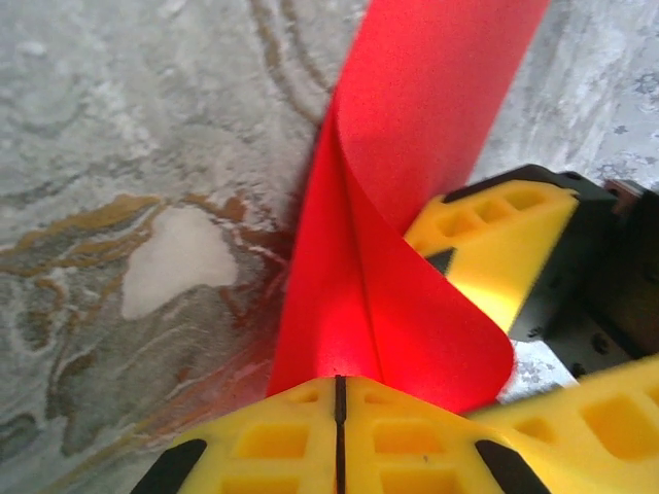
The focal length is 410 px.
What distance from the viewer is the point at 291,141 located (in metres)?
0.075

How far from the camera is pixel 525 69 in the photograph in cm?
16.5

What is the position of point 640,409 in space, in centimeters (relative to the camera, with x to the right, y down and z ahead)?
(5.5, 2.9, 7.2)

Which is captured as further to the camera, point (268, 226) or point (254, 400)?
point (254, 400)

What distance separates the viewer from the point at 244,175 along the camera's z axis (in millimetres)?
69

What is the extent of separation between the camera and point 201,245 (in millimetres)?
68

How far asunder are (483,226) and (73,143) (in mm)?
102

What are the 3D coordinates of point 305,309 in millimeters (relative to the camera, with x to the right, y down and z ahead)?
(-7, 14, 90)

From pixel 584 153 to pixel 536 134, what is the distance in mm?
246

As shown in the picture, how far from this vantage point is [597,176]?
53.3cm

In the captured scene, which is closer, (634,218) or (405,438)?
(405,438)

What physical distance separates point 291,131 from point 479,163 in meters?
0.113

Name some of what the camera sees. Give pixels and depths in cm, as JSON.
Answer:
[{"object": "paper", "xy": [411, 154], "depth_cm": 11.3}]

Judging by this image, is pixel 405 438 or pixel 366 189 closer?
pixel 405 438

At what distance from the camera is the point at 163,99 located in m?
0.053

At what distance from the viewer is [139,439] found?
0.241 feet

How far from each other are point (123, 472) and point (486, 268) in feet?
0.340

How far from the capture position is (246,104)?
64 millimetres
